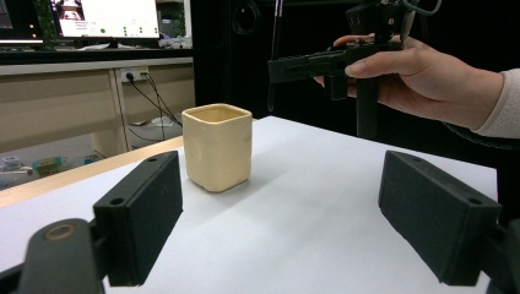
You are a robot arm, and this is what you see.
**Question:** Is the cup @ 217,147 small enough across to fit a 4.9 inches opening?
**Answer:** Yes

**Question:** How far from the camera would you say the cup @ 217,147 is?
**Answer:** 349 millimeters

